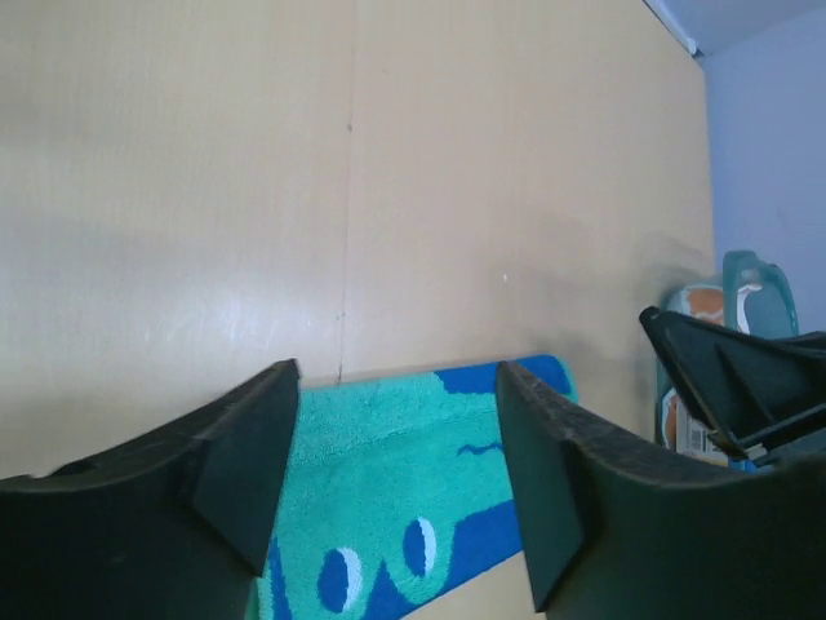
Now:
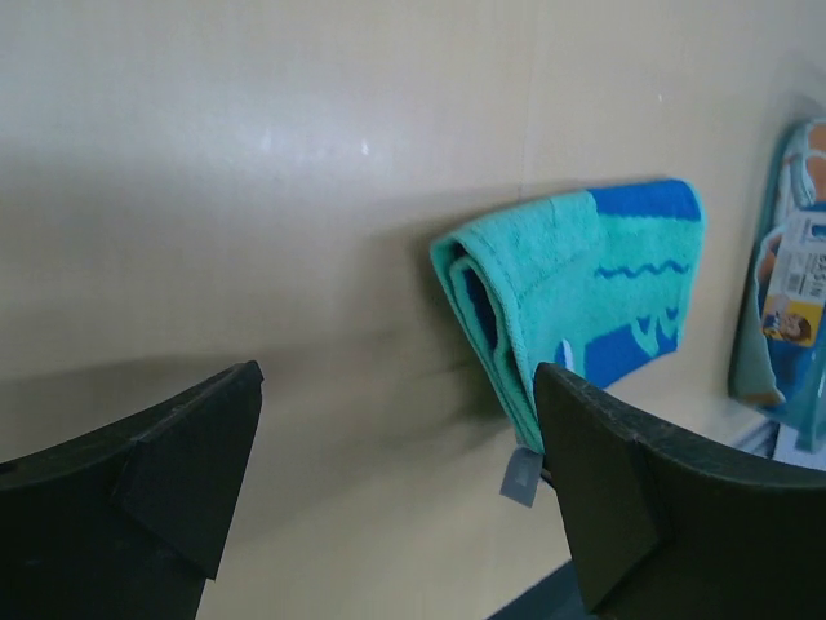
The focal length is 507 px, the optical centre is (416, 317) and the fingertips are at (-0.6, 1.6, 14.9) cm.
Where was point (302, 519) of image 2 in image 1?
out of view
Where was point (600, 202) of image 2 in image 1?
[448, 381]
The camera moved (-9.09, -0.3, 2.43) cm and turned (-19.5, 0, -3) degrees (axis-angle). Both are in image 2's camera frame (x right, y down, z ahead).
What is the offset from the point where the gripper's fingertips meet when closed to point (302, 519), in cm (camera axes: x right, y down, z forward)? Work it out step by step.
Match in image 1: out of view, so can't triangulate
Depth by eye ≈ 20.7 cm
Right of the camera = (x - centre x) × depth / focal length = (302 - 416) × 20.7 / 507 = -4.7 cm
Down from the camera = (y - centre y) × depth / focal length = (519 - 317) × 20.7 / 507 = 8.2 cm
Offset = (right, down, depth) - fingertips = (-4.7, 8.2, 20.7) - (-0.6, 1.6, 14.9) = (-4.1, 6.6, 5.8) cm
Between the fingers? no
